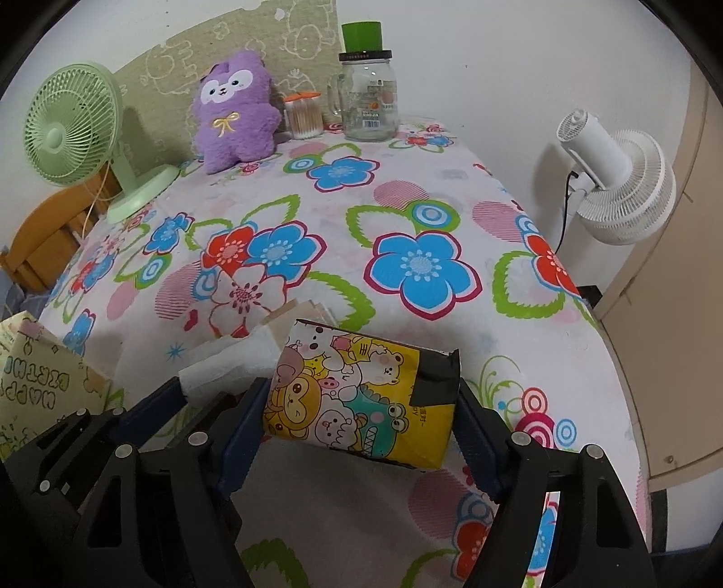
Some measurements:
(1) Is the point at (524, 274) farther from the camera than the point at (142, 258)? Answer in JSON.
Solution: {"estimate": false}
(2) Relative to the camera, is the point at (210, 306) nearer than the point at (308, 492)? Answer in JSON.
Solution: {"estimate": false}
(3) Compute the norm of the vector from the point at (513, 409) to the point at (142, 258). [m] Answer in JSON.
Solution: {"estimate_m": 0.369}
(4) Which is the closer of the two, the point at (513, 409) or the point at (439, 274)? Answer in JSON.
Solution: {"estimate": "point at (513, 409)"}
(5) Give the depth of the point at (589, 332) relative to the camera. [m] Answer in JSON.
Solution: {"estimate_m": 0.145}
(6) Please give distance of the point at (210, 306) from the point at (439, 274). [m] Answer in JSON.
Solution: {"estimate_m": 0.167}
